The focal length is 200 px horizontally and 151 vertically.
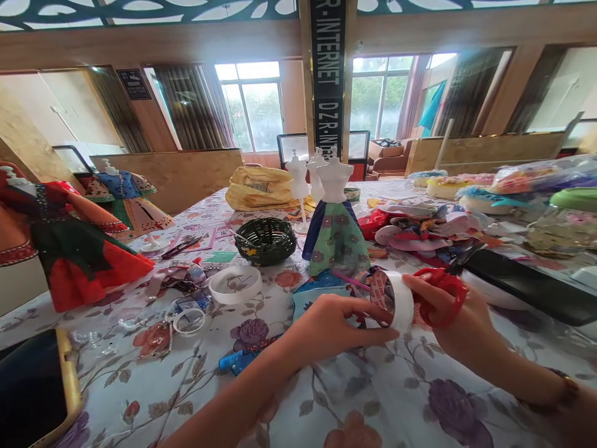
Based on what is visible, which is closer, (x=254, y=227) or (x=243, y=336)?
(x=243, y=336)

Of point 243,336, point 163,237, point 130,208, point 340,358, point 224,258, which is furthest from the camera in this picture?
point 163,237

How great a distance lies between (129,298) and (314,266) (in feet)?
1.043

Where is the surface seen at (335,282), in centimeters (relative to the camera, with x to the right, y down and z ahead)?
(6.1, 12.6, 31.9)

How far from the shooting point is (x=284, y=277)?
0.361m

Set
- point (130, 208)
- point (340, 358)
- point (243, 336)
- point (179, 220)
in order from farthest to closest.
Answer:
1. point (179, 220)
2. point (130, 208)
3. point (243, 336)
4. point (340, 358)

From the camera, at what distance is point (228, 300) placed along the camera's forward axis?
31.2 cm

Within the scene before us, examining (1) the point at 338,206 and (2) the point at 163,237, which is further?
(2) the point at 163,237

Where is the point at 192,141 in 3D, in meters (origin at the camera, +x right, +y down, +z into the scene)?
(-1.276, -1.322, 2.478)

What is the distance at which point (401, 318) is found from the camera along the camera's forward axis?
0.188m

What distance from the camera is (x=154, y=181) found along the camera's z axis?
295.0cm

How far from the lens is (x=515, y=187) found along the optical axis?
49.9cm

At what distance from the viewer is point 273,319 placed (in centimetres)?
27.4

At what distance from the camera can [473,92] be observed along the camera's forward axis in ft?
6.674

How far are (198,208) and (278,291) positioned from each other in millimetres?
688

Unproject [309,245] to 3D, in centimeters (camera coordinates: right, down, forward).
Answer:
(2.2, 5.4, 37.0)

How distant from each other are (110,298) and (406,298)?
1.496ft

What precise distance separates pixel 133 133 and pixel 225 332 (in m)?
3.185

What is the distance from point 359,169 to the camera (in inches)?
119.87

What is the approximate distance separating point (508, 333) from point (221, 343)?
0.348 metres

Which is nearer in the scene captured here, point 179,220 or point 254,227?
point 254,227

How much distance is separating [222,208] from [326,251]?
64.0 cm

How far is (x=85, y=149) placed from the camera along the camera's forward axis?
102.58 inches
